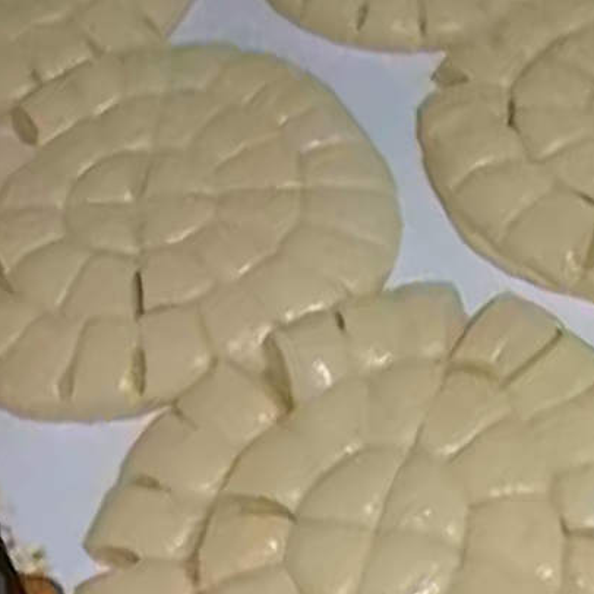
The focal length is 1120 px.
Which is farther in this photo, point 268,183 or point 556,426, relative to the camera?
point 268,183

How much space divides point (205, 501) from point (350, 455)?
84 millimetres

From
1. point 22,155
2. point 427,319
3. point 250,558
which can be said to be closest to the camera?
point 250,558

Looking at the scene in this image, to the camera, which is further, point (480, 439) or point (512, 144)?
point (512, 144)

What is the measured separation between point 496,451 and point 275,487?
0.411 ft

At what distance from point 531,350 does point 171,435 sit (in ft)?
0.711

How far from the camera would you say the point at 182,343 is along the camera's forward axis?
69.1 cm

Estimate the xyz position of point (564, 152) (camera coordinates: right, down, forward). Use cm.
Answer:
(17.9, -9.7, 73.8)

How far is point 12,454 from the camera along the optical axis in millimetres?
690

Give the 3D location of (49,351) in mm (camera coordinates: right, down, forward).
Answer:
(-150, 33, 699)

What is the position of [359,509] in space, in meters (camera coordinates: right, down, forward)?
(0.034, 0.116, 0.620)

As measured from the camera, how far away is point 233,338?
0.685 meters

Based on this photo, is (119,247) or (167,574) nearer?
(167,574)

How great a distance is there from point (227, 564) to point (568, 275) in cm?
27.3

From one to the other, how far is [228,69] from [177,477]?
11.96 inches

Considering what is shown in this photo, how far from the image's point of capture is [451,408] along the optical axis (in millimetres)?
645

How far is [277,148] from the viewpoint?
0.753 metres

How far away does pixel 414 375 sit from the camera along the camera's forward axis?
2.173 feet

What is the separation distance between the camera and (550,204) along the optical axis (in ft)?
2.344

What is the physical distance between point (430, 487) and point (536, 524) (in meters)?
0.060

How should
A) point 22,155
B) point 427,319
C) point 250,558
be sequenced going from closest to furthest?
point 250,558 → point 427,319 → point 22,155

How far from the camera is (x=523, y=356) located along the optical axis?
656mm

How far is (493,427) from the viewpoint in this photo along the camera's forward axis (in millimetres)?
636
